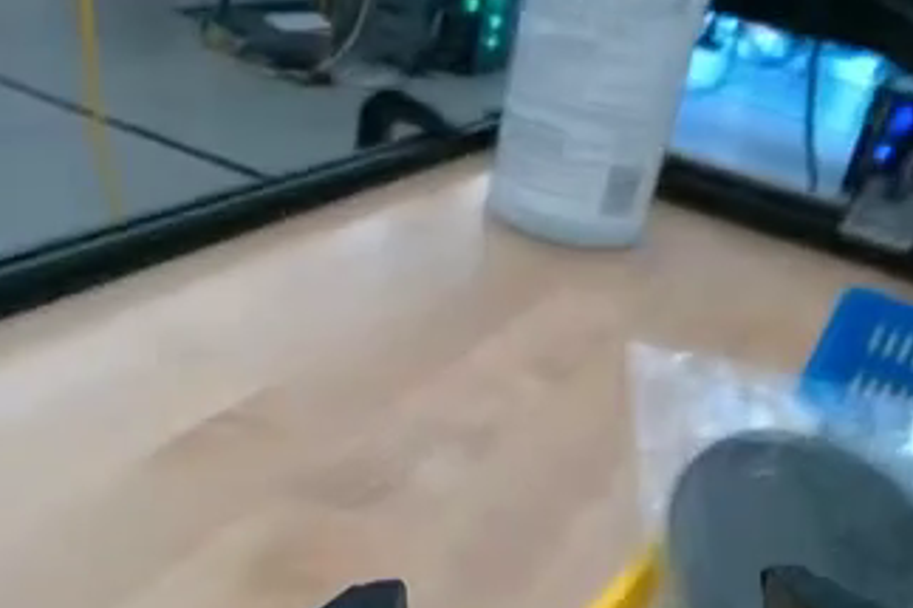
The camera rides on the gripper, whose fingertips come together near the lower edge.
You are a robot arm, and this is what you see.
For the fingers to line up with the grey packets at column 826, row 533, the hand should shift 7 centimetres to the right.
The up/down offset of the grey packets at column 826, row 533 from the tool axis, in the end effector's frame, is 5 centimetres down.
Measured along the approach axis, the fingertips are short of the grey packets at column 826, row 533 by 11 centimetres.
